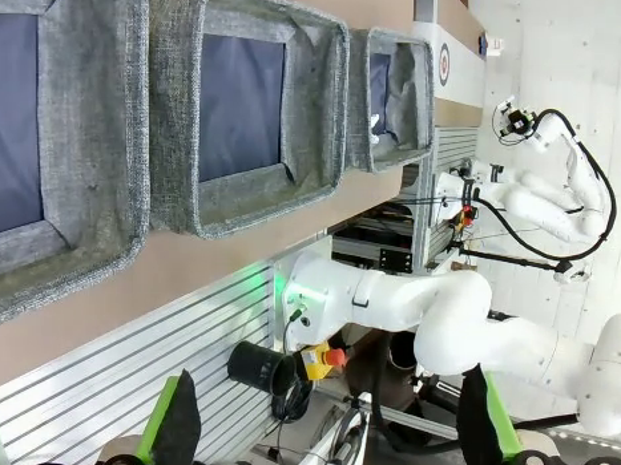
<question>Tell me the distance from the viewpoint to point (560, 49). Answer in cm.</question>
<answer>282.3 centimetres.</answer>
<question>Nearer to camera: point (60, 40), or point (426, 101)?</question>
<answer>Point (60, 40).</answer>
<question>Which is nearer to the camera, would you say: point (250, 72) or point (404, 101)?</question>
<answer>Point (250, 72).</answer>
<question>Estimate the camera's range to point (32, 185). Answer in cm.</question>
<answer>32.3 centimetres.</answer>
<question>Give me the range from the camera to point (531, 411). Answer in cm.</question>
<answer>338.1 centimetres.</answer>
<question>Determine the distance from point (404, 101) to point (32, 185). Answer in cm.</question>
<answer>72.9 centimetres.</answer>
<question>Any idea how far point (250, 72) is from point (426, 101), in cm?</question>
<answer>46.1 centimetres.</answer>
